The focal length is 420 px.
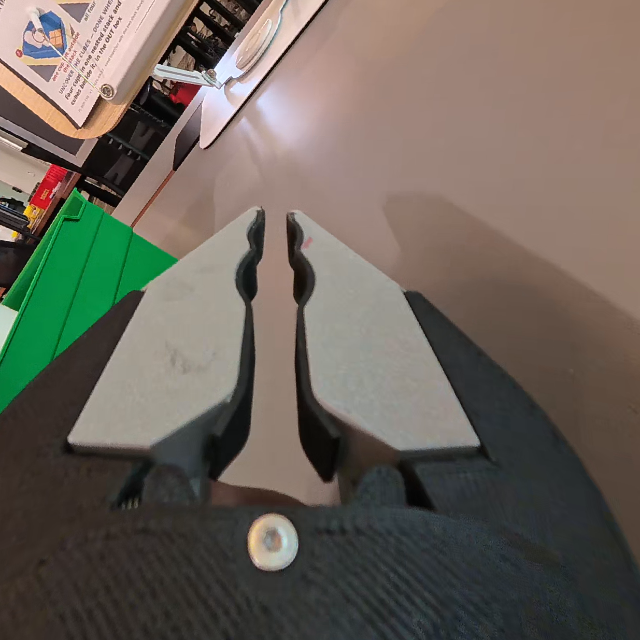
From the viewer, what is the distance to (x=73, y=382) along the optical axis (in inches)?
2.86

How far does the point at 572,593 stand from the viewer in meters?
0.06

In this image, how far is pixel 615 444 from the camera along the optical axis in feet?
0.36

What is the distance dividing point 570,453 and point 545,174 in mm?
103

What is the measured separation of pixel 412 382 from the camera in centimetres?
8.0

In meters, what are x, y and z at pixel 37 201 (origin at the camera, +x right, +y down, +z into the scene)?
(-1.931, -0.817, 2.555)

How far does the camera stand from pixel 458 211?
0.16 meters

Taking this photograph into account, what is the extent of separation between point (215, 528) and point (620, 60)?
17.4 centimetres

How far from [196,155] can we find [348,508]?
0.47 m

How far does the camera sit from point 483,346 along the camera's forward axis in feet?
0.45

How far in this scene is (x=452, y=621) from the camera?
51mm

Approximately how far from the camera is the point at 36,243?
7.790 ft

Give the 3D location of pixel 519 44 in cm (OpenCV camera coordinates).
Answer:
(8.1, -11.5, 16.4)

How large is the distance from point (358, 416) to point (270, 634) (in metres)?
0.03

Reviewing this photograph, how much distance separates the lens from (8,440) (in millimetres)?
64

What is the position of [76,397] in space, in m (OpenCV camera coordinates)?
(-0.042, 0.012, 0.070)
